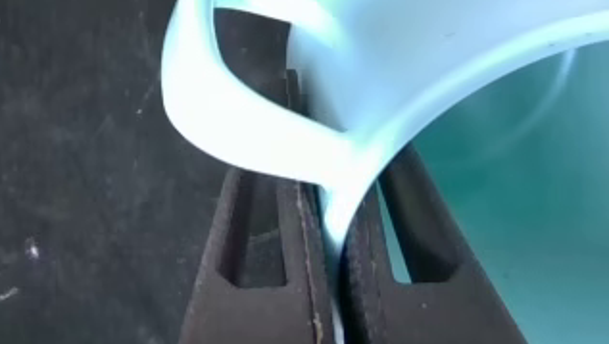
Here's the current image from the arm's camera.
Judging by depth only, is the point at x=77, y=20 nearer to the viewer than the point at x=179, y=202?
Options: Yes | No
Yes

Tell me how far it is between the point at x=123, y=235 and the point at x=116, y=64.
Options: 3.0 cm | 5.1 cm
5.1 cm

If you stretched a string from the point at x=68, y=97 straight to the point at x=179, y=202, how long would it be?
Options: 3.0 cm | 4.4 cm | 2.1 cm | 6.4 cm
4.4 cm

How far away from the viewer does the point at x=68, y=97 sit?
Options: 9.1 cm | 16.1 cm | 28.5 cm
16.1 cm

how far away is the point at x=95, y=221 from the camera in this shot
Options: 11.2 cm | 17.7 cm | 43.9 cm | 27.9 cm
17.7 cm

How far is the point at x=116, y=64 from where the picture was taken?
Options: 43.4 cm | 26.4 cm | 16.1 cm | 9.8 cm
16.1 cm

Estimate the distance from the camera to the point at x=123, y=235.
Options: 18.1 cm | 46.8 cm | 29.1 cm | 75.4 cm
18.1 cm

